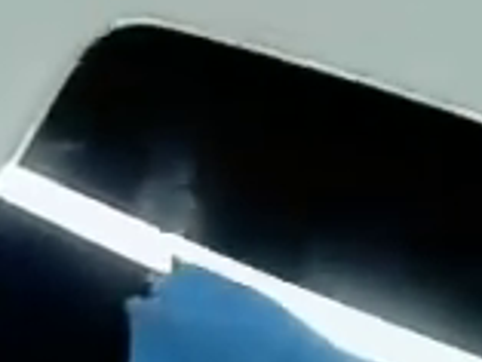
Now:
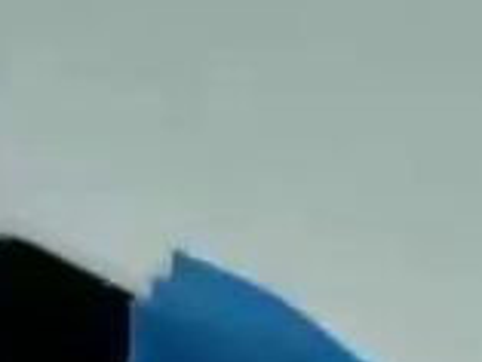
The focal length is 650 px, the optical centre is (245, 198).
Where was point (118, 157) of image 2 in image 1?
out of view
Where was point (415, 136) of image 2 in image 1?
out of view
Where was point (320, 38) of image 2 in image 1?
out of view
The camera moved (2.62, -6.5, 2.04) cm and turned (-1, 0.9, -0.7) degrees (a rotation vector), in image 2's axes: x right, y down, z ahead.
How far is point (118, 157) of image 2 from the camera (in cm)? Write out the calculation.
Same point in image 1: out of view, so can't triangulate
Depth ≈ 17.1 cm
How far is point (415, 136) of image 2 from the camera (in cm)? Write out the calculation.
Same point in image 1: out of view, so can't triangulate
Depth ≈ 15.8 cm
